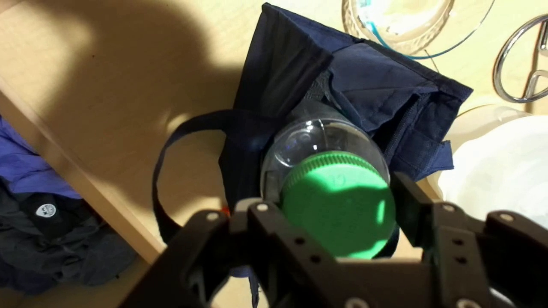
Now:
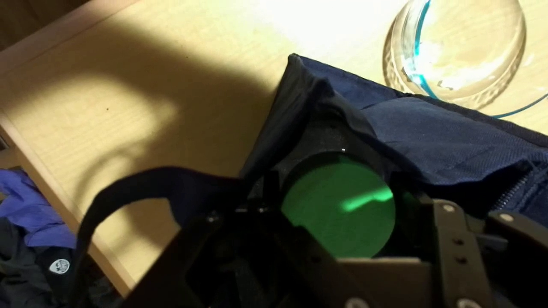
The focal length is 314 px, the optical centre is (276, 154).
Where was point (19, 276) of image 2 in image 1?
[1, 225]
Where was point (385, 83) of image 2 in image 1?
[344, 29]
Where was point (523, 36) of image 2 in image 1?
out of view
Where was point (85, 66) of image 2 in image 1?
[67, 14]
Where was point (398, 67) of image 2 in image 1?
[355, 15]
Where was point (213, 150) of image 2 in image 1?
[196, 92]
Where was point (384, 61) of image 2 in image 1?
[343, 9]
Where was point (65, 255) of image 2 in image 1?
[50, 200]
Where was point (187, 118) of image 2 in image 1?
[171, 63]
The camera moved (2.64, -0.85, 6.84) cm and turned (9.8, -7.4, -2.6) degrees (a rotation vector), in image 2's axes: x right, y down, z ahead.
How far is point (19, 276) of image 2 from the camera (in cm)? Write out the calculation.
Match in image 1: (1, 225)
Lens distortion: small
Without the rotation = (1, 225) rotated by (-9.8, 7.4, 2.6) degrees = (51, 263)
Shift in x = 51 − 19 = 32 px
Pixels from centre = 51 − 276 = -225 px
Depth = (focal length × move right − pixels from centre × move ahead) ÷ shift = (314 × 2.64 − (-225) × 6.84) ÷ 32 = (828.96 − (-1539)) ÷ 32 = 2367.96 ÷ 32 = 74.0 cm
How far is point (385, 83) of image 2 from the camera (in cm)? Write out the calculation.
Match in image 1: (344, 29)
Lens distortion: small
Without the rotation = (344, 29) rotated by (-9.8, 7.4, 2.6) degrees = (388, 88)
Shift in y = 88 − 83 = 5 px, too small to triangulate
Depth by eye ≈ 36.0 cm
